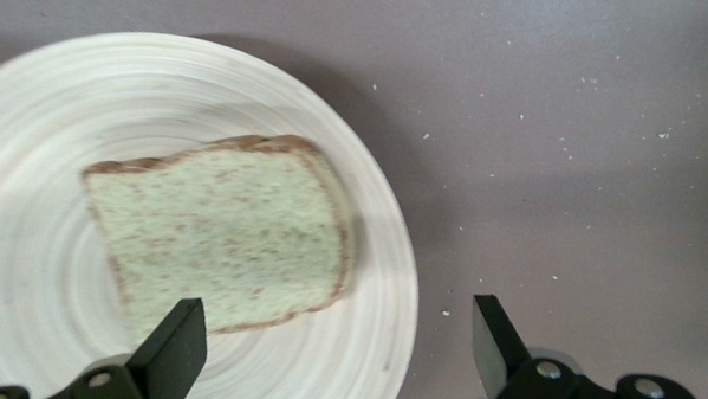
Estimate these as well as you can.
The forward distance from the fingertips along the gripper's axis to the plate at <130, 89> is 4 inches.
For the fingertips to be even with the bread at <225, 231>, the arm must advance 3 inches.
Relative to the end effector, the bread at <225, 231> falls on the left.
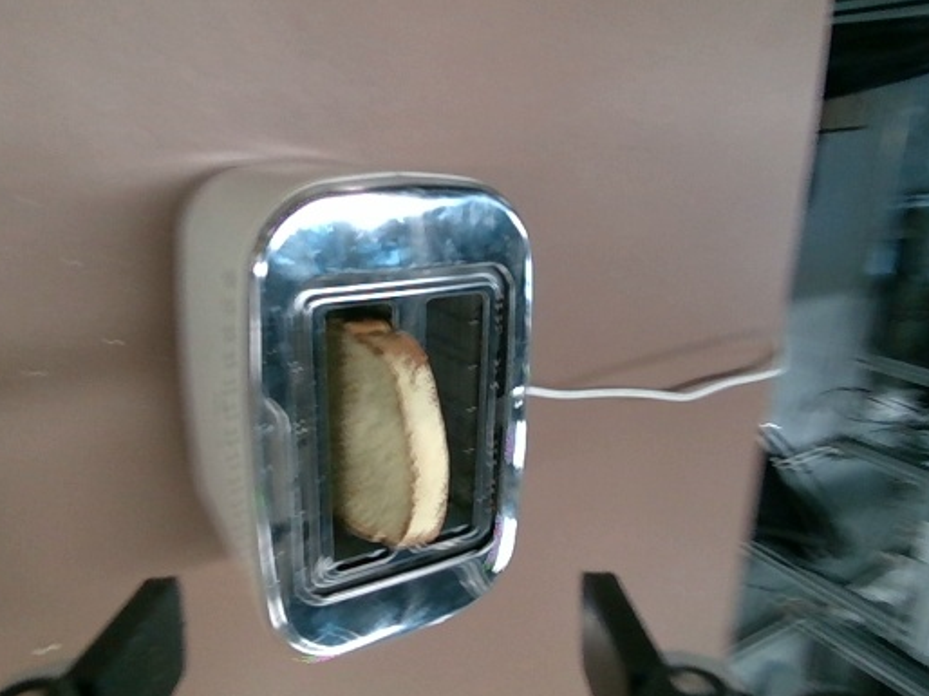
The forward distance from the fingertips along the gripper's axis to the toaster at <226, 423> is 8 inches.
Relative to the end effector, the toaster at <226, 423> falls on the left.
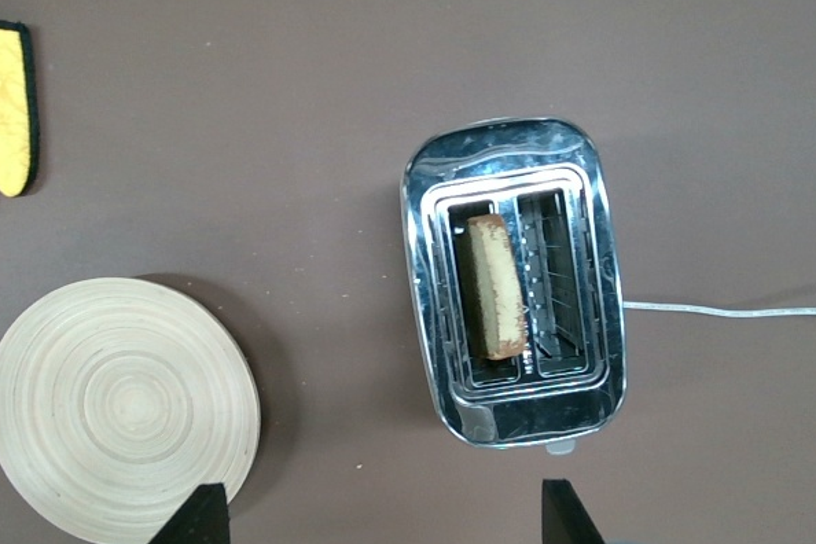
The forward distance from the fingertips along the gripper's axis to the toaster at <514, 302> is 8 inches.
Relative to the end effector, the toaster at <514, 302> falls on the right.
